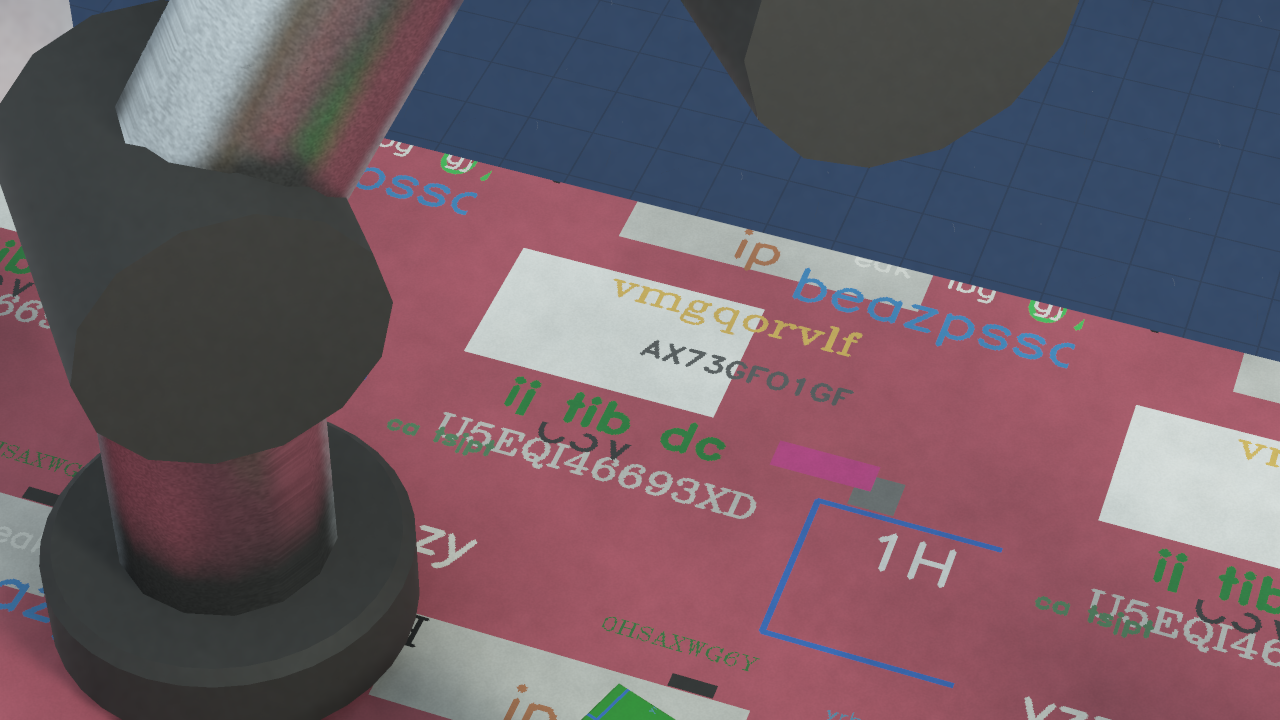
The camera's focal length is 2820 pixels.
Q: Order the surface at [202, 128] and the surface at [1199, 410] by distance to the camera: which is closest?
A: the surface at [202, 128]
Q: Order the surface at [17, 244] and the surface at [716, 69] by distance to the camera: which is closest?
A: the surface at [17, 244]
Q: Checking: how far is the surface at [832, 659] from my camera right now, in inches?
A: around 35.8 inches
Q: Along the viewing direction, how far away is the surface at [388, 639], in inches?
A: around 35.0 inches
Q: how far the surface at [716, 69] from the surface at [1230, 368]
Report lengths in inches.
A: around 44.5 inches
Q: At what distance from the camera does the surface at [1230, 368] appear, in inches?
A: around 39.6 inches
